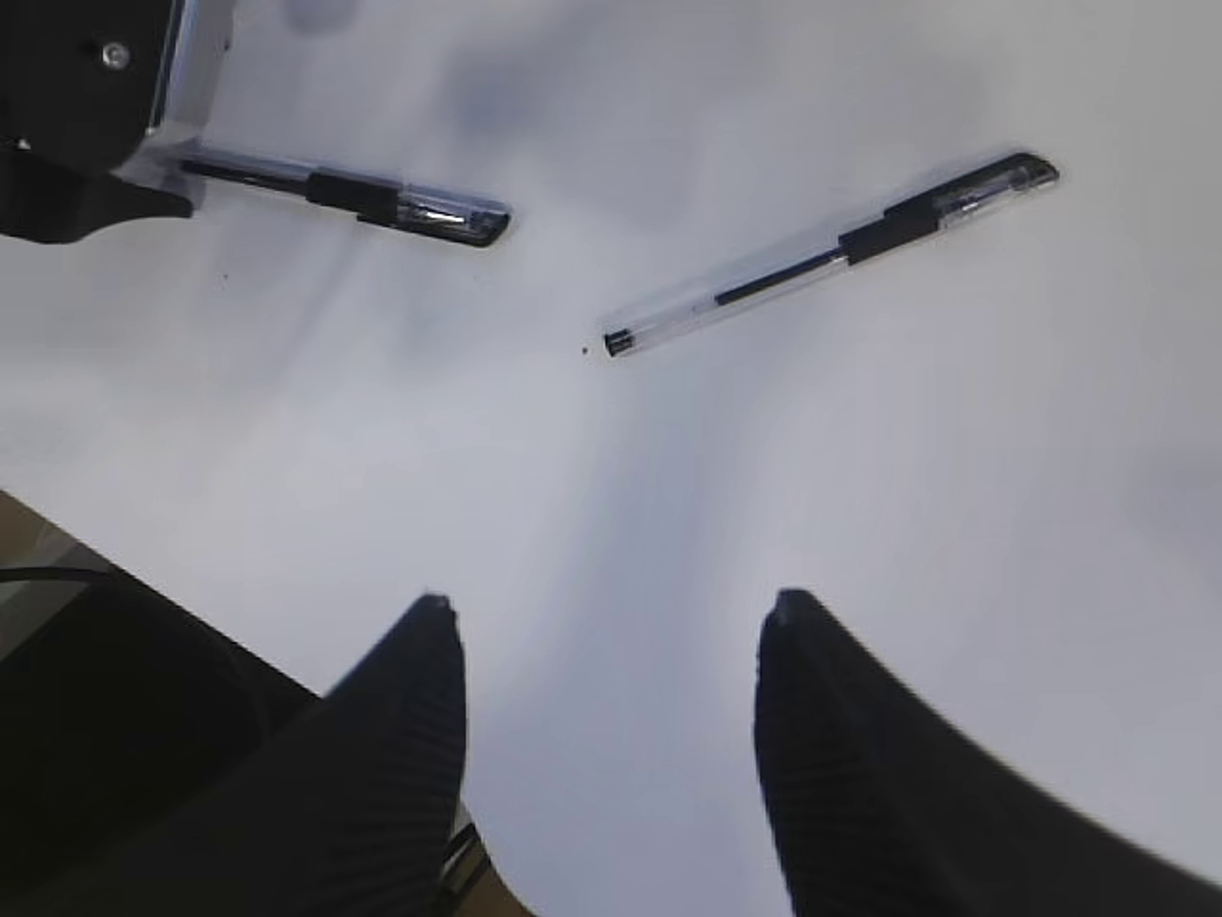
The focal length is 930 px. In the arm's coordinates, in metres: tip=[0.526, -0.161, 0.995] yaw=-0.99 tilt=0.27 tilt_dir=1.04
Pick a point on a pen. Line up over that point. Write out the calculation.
Pen: at (978, 191)
Spot straight below the gripper: (668, 391)
Gap right in the image: about 0.097 m
Gap up in the image: about 0.064 m
Image right, in the arm's axes = (cos(yaw), sin(yaw)) = (cos(-0.99), sin(-0.99)) = (0.549, -0.836)
Image up, in the arm's axes = (-sin(yaw), cos(yaw)) = (0.836, 0.549)
Move = gap right * image right + gap up * image up = 0.097 * (0.549, -0.836) + 0.064 * (0.836, 0.549) = (0.107, -0.046) m
Goal = tip + move = (0.526, -0.161) + (0.107, -0.046) = (0.633, -0.207) m
Length of the move = sqrt(0.107^2 + (-0.046)^2) = 0.116 m
Lined up already (within 0.02 m)? 0.116 >= 0.02, so no
